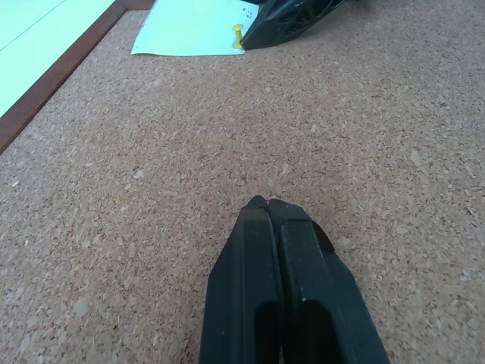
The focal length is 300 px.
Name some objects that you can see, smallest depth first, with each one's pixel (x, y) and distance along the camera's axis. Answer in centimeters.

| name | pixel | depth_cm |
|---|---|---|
| yellow push pin | [237, 28] | 18.4 |
| white paper sheet | [171, 27] | 20.3 |

